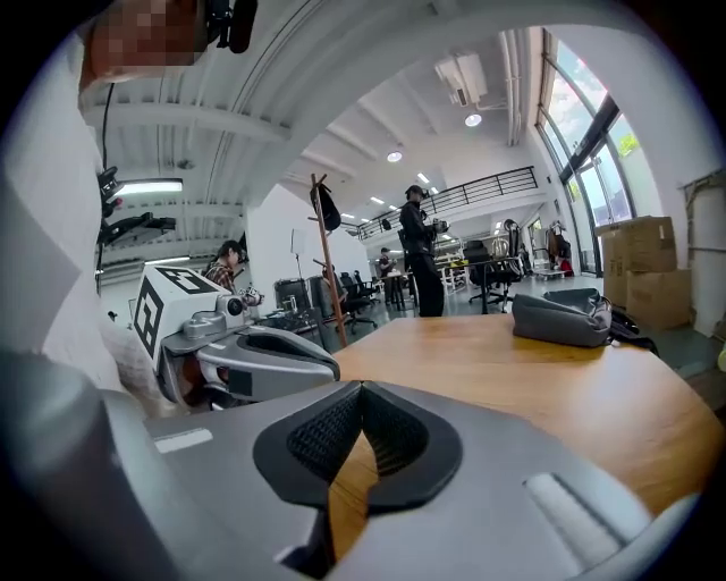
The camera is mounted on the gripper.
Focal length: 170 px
(1) Who's closer to the camera, point 376,162 or point 402,329? Tell me briefly.
Solution: Of point 376,162 and point 402,329, nearest the camera position is point 402,329.
(2) What's the camera's distance to point 470,328? Tell me briefly.
Solution: Point 470,328 sits 0.61 m from the camera.
(3) Distance of point 376,162 relative to point 431,157? Tell me briefly.
Solution: From point 431,157 to point 376,162 it is 1.74 m.
